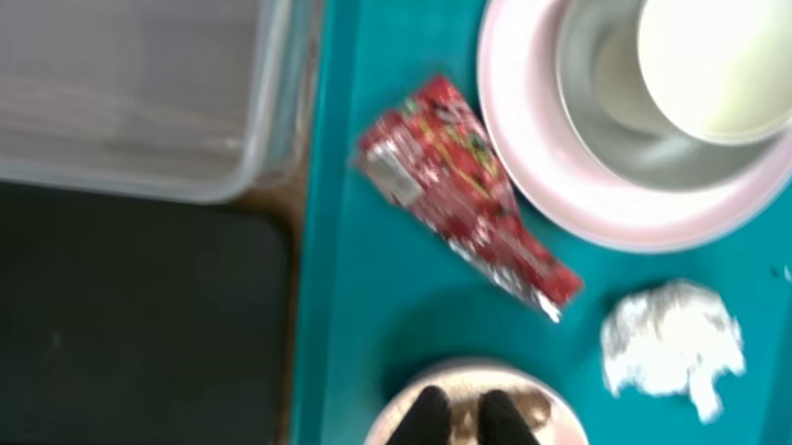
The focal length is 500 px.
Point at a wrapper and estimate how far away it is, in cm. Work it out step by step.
Location: (464, 204)
Endpoints: (394, 110), (550, 319)
Size in pixels = √((550 − 394)² + (319 − 110)²) = 261 px
Actual size ≈ 13.3 cm
Depth = focal length × actual size / size in pixels = 500 × 13.3 / 261 = 25.5 cm
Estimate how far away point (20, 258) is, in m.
0.267
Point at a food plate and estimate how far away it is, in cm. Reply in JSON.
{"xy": [563, 433], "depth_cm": 26.8}
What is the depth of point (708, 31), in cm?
18.5
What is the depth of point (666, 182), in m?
0.241
